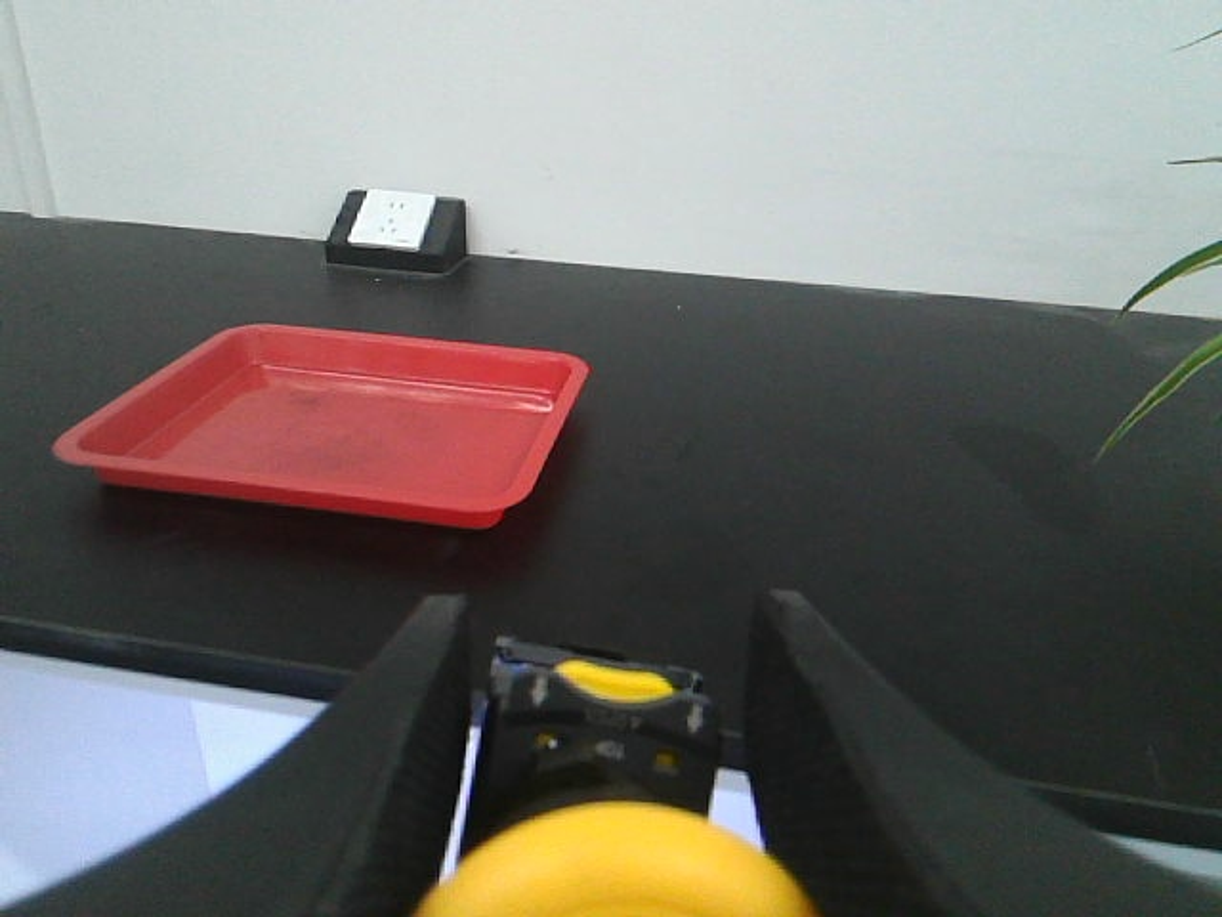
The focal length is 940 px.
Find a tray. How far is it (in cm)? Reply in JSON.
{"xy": [306, 501], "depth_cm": 63.0}
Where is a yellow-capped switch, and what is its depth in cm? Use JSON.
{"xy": [610, 870], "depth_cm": 12.2}
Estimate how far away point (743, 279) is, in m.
1.132
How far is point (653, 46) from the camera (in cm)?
104.5
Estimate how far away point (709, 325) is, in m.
0.993
